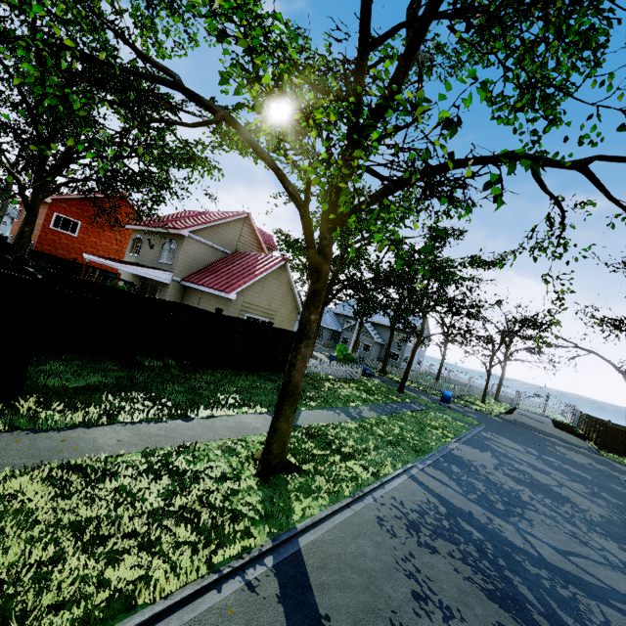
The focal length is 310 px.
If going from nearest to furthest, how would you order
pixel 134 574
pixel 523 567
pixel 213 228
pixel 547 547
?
pixel 134 574 → pixel 523 567 → pixel 547 547 → pixel 213 228

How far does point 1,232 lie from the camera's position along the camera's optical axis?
75250 mm

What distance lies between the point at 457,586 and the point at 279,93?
754 centimetres

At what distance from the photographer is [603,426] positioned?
26.9m

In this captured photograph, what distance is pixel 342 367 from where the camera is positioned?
21.5 meters

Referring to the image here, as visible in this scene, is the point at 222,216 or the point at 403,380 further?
the point at 403,380

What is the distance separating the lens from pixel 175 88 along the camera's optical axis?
17.8ft

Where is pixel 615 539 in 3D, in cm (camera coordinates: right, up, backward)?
(831, -622, -859)

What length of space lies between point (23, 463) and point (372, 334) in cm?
4543

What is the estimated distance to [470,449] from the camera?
1375cm

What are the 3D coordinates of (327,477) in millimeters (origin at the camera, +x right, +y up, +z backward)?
(318, -3690, -7008)

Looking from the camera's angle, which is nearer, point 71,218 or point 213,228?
point 213,228

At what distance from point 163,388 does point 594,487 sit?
17.9 m

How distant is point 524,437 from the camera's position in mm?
21281

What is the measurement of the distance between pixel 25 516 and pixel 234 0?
574 centimetres

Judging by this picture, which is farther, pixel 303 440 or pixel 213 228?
pixel 213 228

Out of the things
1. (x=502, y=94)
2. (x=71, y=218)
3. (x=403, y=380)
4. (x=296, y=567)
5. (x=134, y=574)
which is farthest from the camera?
(x=71, y=218)

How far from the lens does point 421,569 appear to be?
198 inches

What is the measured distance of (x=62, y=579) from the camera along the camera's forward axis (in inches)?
126

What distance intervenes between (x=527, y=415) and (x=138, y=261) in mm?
46865

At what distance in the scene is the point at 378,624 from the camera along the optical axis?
3.81 metres

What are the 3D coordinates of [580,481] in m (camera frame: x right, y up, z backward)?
(11.81, -7.45, -13.82)

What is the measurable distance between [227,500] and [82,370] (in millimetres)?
5508
